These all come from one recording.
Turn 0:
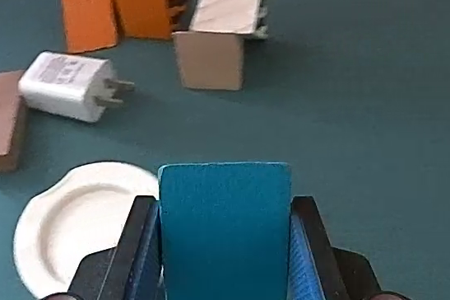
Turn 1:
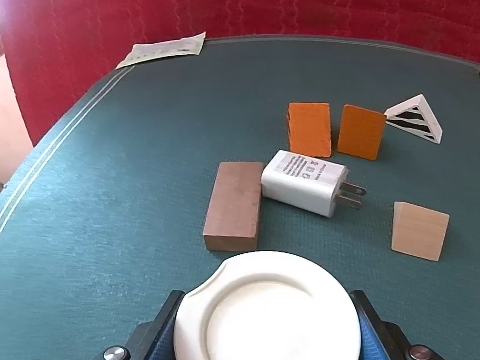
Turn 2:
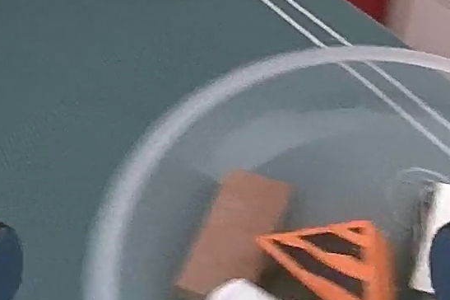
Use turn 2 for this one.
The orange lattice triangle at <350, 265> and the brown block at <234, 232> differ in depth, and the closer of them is the orange lattice triangle.
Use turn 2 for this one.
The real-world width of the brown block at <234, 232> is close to 26 millimeters.
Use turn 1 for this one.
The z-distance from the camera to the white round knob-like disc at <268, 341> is 94 millimeters.
